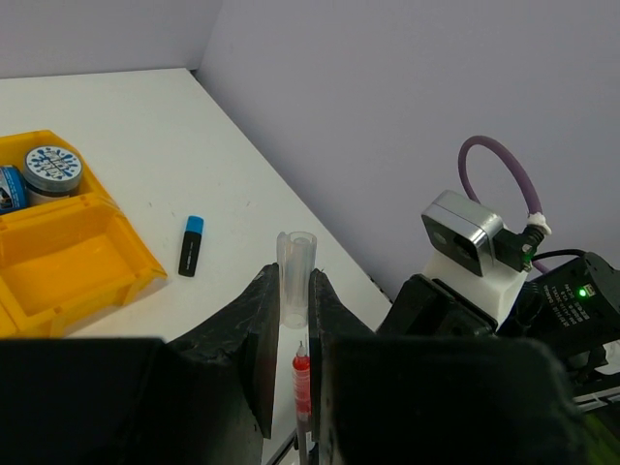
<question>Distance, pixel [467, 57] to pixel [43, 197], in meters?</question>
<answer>0.623 meters.</answer>
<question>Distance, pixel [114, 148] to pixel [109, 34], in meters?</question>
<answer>0.212 meters.</answer>
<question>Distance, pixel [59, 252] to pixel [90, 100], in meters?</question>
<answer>0.315 meters.</answer>
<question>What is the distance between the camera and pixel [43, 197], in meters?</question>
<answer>0.471 meters.</answer>
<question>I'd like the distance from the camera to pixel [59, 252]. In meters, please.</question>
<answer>0.488 meters.</answer>
